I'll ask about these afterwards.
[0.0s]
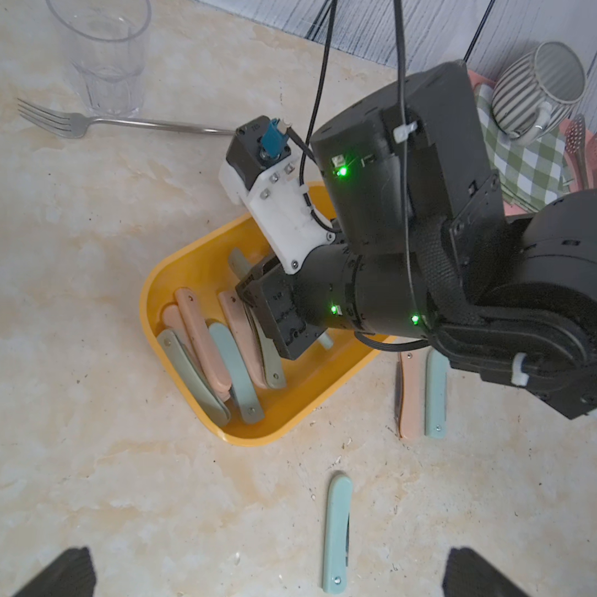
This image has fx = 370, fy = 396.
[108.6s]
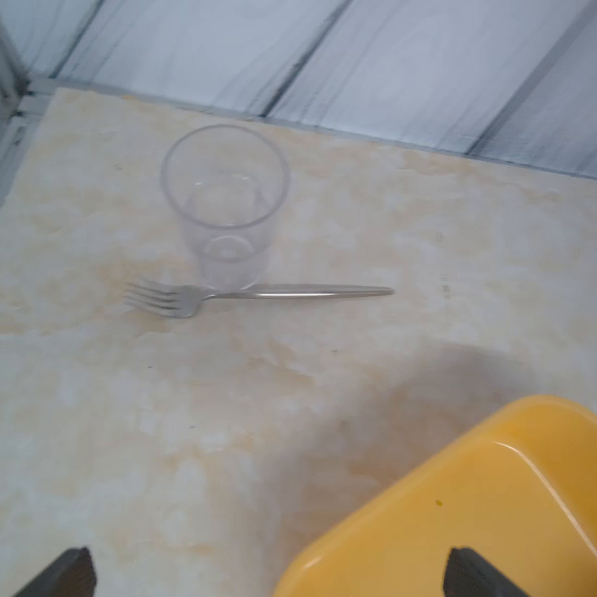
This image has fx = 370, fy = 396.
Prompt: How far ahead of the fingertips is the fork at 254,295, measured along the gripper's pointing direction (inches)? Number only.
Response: 9.4

